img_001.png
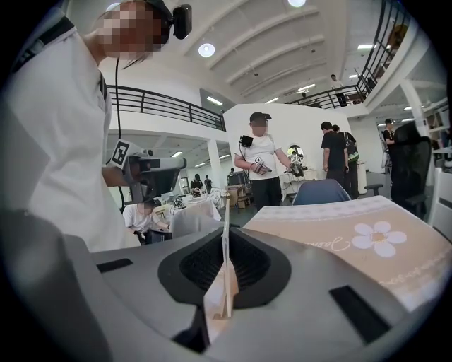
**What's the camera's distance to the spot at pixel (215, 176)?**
3.56 m

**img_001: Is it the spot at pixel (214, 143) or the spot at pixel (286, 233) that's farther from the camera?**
the spot at pixel (214, 143)

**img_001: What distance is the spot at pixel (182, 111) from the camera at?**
2.89 m

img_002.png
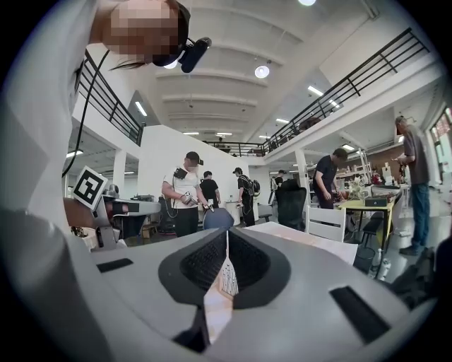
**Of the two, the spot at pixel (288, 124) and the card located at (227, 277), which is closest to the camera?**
the card located at (227, 277)

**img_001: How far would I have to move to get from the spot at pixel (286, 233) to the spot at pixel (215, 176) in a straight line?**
3.31 m

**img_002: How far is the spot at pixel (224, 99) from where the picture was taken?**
5.17 m

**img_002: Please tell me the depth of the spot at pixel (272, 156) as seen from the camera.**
4.91 m

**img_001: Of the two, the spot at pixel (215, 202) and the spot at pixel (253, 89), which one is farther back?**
the spot at pixel (253, 89)

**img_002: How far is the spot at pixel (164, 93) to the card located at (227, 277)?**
7.21 m

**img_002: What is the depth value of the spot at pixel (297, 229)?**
1.07 m

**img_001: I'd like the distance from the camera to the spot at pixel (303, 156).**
2.56 m

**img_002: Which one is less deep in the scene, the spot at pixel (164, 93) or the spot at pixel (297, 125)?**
the spot at pixel (297, 125)

